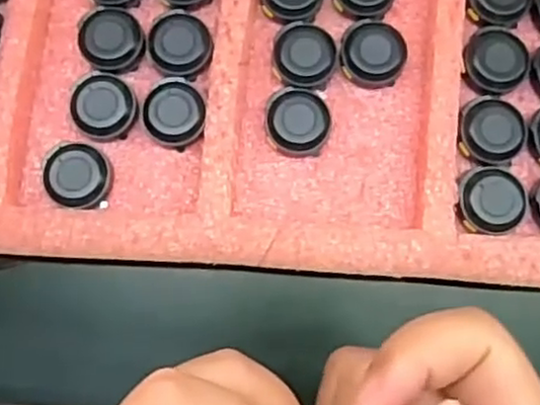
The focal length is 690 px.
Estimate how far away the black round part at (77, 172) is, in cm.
30.7
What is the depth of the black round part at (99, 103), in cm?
31.3
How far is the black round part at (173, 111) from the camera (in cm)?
31.3
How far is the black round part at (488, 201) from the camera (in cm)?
30.4
